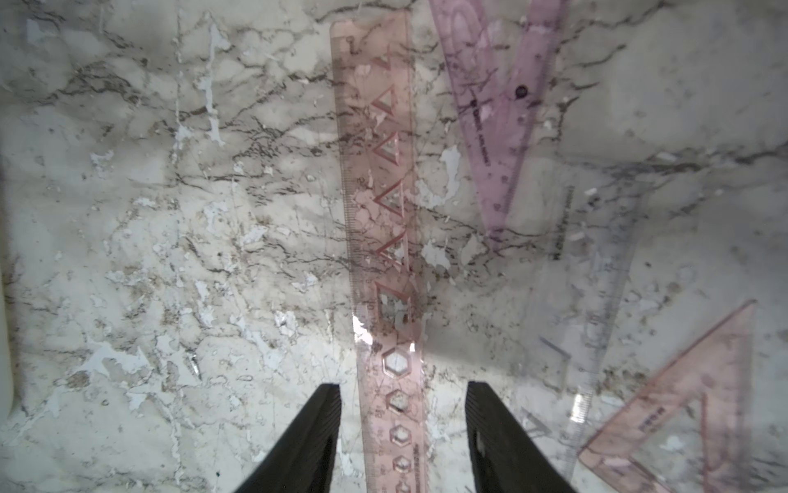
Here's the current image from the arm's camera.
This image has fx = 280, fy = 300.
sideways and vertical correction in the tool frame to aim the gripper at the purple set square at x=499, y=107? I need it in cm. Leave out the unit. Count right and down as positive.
3.7, -8.4

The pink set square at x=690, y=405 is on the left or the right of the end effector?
right

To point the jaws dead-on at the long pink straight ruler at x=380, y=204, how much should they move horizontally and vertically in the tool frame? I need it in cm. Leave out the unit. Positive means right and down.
-0.7, -5.1

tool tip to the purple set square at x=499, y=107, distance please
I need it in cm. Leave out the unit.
10.5

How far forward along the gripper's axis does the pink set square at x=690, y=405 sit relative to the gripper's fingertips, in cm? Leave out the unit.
0.9

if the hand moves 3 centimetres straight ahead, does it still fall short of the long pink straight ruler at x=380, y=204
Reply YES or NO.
YES

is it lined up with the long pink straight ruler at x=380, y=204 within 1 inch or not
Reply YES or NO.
NO

